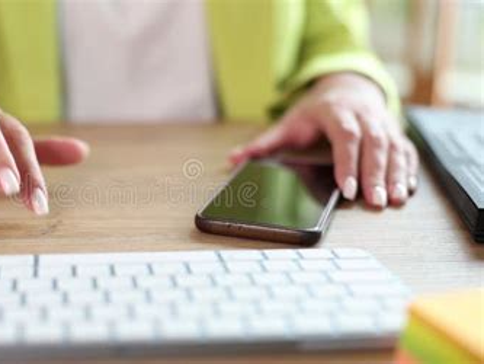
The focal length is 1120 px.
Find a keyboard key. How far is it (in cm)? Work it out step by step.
Position in the image: (356, 264)
Edge pixels: (336, 264), (378, 264)
Size in the image = 378 - 336 = 42 px
Real size: about 2.0 cm
Depth = focal length * real size / size in the image = 1120 * 2.0 / 42 = 53.3 cm
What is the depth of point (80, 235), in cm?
59.1
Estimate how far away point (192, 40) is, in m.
0.876
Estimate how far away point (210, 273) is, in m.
0.530
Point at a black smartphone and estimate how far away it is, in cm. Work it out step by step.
Position in the image: (273, 203)
Edge pixels: (195, 216), (339, 192)
Size in the image = sqrt((339 - 195)^2 + (216 - 192)^2) = 146 px
Real size: about 8.0 cm
Depth = focal length * real size / size in the image = 1120 * 8.0 / 146 = 61.4 cm
